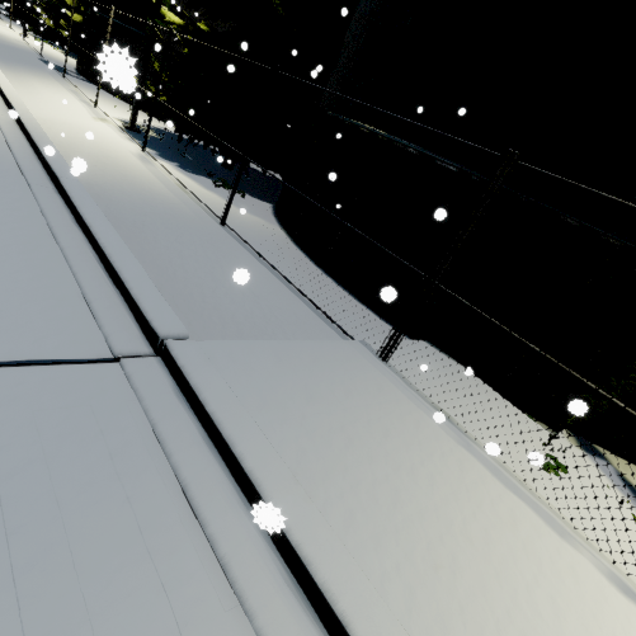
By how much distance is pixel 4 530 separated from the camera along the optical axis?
2088 mm

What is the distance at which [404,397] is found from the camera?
5.27 meters

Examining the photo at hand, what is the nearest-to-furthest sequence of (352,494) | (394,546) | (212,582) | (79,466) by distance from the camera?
(212,582)
(79,466)
(394,546)
(352,494)

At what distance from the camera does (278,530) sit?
3.73 feet

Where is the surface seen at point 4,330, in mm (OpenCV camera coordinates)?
(-2825, 116, 3425)

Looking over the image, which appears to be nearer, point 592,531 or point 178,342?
point 178,342

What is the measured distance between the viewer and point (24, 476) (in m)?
2.40

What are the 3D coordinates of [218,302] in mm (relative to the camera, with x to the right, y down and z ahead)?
(-1484, -210, 5935)

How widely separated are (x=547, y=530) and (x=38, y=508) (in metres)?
4.52

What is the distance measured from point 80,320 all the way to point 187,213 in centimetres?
508

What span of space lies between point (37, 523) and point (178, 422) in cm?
126

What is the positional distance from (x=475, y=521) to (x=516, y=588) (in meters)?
0.59

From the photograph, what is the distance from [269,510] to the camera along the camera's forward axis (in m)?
1.13

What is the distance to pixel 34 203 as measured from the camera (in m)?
5.97

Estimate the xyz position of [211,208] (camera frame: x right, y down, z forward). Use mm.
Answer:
(-2605, -2593, 9824)

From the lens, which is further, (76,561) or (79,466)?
(79,466)

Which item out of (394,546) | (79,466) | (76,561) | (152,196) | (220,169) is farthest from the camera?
(220,169)

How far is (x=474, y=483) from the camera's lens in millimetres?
4249

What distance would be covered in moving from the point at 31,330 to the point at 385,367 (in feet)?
14.1

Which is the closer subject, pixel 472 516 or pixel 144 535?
pixel 144 535

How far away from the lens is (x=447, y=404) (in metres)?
5.70

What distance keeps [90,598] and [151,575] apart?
344 mm

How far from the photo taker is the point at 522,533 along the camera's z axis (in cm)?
386
